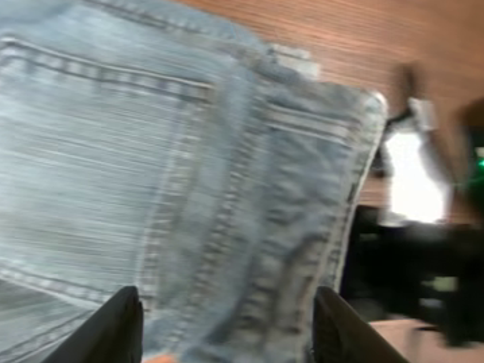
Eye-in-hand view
left or right of the gripper, the denim? Answer in JSON. -> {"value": "left"}
Along the gripper's pointing direction, would the denim lie beyond a 40 cm advance? Answer in JSON. -> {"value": false}
